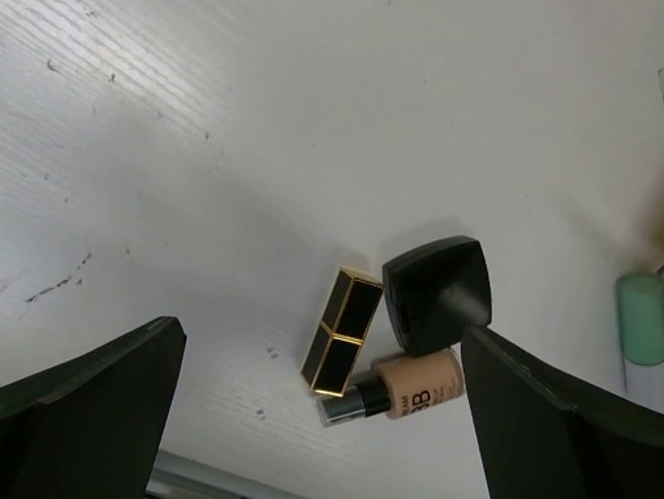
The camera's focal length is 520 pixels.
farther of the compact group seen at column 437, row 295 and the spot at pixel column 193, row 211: The compact group seen at column 437, row 295.
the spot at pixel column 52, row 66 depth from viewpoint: 24.5 cm.
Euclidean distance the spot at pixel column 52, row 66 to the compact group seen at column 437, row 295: 24.0 cm.
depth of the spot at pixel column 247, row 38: 27.1 cm.
